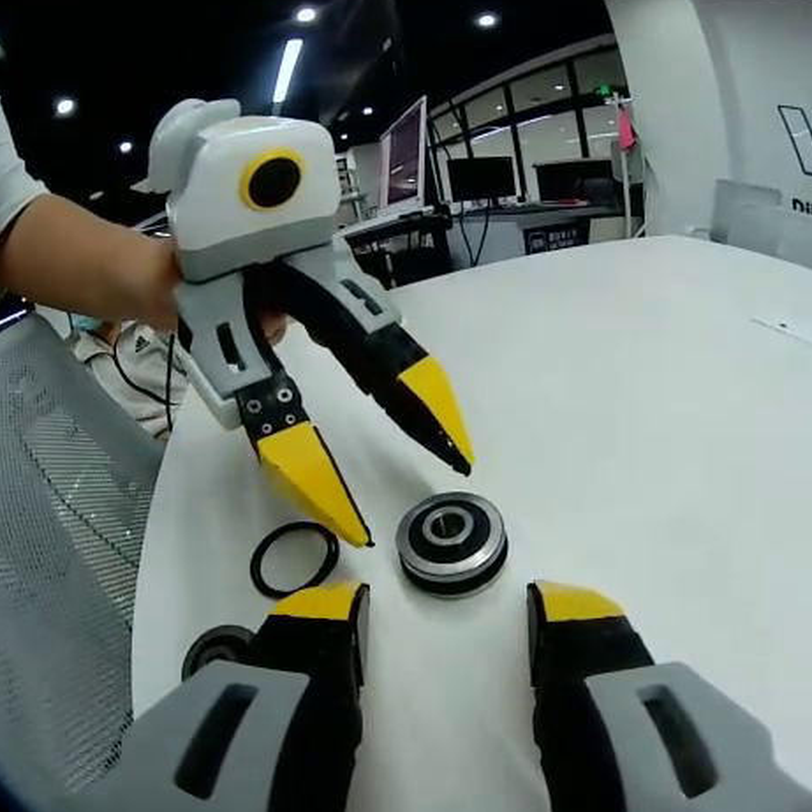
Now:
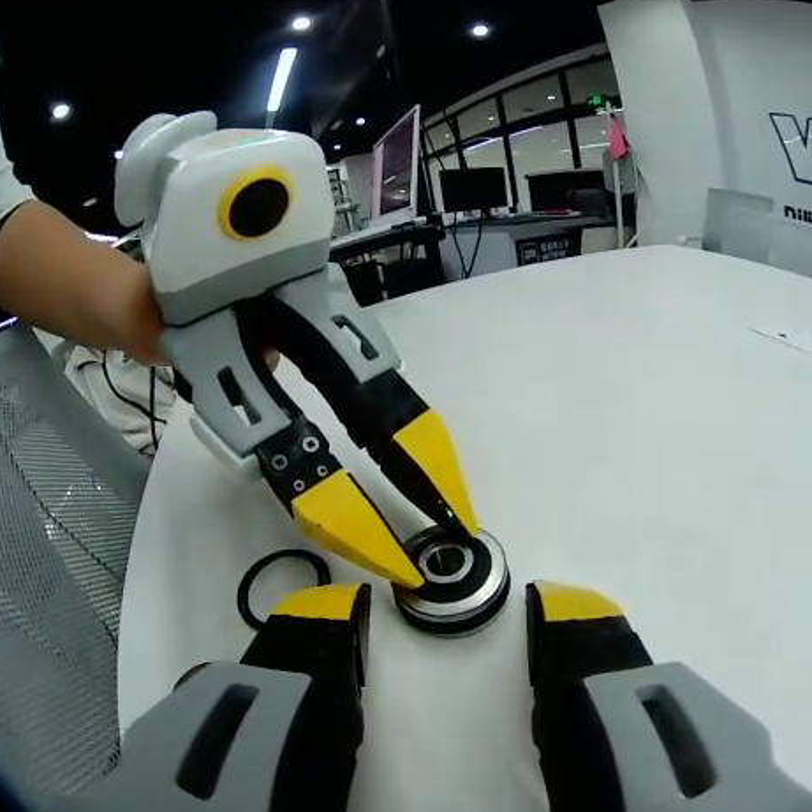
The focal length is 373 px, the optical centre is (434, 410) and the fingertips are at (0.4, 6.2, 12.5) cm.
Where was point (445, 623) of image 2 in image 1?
[445, 583]
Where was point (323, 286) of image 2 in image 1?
[330, 255]
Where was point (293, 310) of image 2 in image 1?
[303, 274]
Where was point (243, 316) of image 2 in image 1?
[250, 283]
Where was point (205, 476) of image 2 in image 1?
[217, 454]
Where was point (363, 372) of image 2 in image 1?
[370, 325]
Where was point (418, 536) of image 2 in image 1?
[424, 502]
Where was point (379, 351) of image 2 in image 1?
[383, 308]
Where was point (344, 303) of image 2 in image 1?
[350, 270]
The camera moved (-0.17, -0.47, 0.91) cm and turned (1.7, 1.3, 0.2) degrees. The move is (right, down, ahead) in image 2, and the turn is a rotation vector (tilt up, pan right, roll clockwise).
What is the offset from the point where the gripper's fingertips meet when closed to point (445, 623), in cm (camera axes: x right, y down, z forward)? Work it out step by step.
Same point in image 1: (445, 583)
Lens distortion: too large to triangulate
Depth by eye ≈ 10.9 cm
Right of the camera ≈ 0.4 cm
Down from the camera ≈ 7.0 cm
Offset = (right, down, depth) - fingertips = (0.4, 7.0, 10.9) - (0.4, 6.2, 12.5) = (0.0, 0.8, -1.6) cm
Between the fingers? yes
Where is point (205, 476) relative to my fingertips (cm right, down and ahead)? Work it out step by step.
Same point in image 1: (217, 454)
Lens distortion: too large to triangulate
Depth by eye ≈ 22.7 cm
Right of the camera ≈ -16.4 cm
Down from the camera ≈ 4.7 cm
Offset = (right, down, depth) - fingertips = (-16.4, 4.7, 22.7) - (0.4, 6.2, 12.5) = (-16.8, -1.5, 10.2) cm
Between the fingers? no
